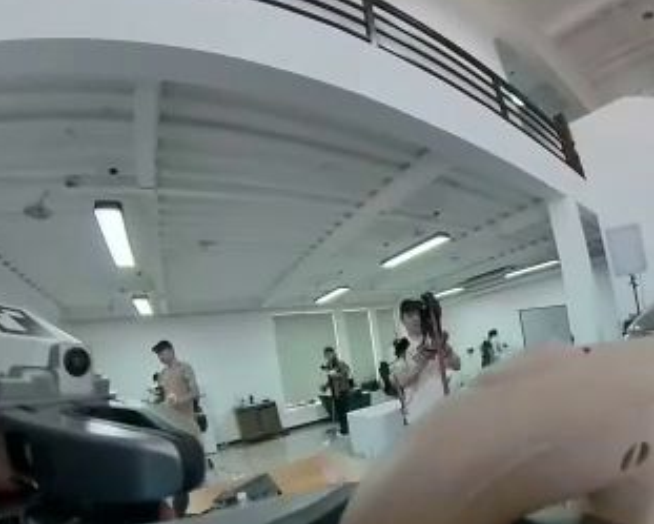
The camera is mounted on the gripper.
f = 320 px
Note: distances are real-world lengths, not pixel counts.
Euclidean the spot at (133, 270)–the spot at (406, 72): 3.89 m
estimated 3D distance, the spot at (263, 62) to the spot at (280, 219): 2.10 m
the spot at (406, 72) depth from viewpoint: 1.83 m
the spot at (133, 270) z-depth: 4.11 m
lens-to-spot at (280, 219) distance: 3.42 m
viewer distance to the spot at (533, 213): 3.35 m
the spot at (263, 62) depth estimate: 1.38 m
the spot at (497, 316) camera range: 5.56 m
